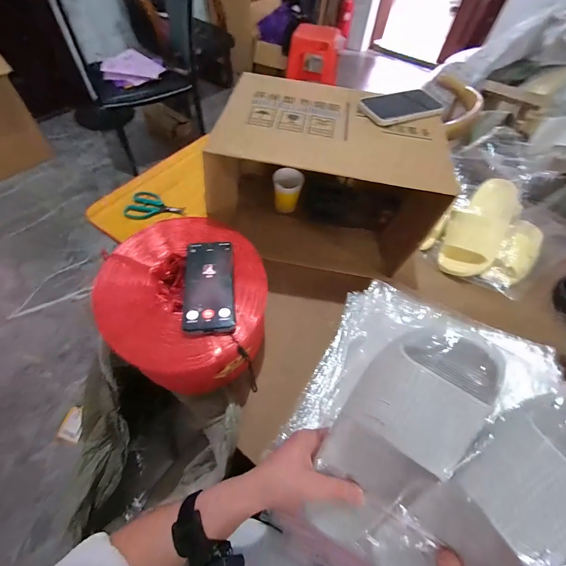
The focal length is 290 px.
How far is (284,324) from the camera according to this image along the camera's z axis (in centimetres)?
62.6

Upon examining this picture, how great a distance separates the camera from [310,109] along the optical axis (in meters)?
0.55

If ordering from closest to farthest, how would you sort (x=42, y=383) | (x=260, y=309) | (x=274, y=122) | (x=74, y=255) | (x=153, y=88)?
(x=260, y=309), (x=274, y=122), (x=42, y=383), (x=74, y=255), (x=153, y=88)

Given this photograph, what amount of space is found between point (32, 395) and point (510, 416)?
1512mm

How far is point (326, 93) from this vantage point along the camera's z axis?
611 mm

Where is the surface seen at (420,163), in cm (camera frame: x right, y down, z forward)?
(23.1, -20.1, 50.1)

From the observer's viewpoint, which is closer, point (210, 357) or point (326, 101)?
point (210, 357)

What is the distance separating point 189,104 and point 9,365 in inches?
79.26

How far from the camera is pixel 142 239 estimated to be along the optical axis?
506mm

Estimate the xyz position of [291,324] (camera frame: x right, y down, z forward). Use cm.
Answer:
(1.7, 9.0, 62.9)

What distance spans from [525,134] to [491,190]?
2.05 meters

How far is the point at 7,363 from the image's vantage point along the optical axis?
1180mm

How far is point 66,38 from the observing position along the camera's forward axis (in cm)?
198.0

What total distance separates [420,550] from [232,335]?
0.32m

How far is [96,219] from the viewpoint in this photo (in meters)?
0.77

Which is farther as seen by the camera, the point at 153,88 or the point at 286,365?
the point at 153,88

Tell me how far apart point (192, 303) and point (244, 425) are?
11.96 inches

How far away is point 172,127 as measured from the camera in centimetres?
219.6

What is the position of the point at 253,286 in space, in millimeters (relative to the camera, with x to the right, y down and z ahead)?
(-49, 7, 473)

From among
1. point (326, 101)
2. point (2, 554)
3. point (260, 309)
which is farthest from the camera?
point (2, 554)

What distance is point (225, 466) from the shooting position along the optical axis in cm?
44.0

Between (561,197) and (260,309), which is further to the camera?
(561,197)

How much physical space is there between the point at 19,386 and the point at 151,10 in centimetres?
252.2
